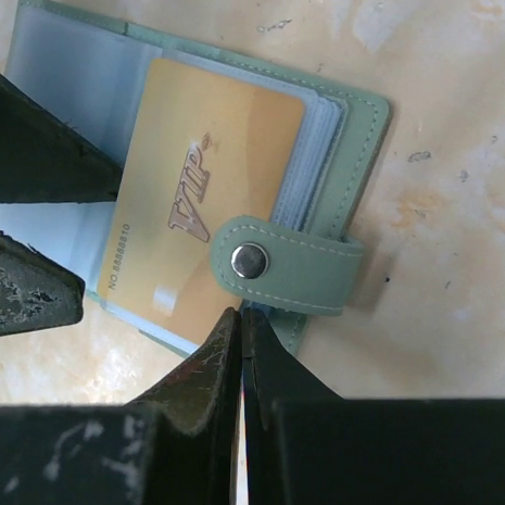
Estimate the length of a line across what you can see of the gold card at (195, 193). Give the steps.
Actual size ≈ 8.4 cm
Edge pixels: (156, 323), (230, 78)
Size in pixels = √((230 - 156)² + (323 - 78)²) = 256 px
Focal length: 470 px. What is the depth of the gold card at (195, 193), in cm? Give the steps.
Distance = focal length · actual size / size in pixels = 470 · 8.4 / 256 = 15.4 cm
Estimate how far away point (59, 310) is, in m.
0.11
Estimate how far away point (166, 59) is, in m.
0.15
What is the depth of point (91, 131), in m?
0.18
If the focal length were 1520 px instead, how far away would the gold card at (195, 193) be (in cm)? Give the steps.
Distance = focal length · actual size / size in pixels = 1520 · 8.4 / 256 = 49.9 cm
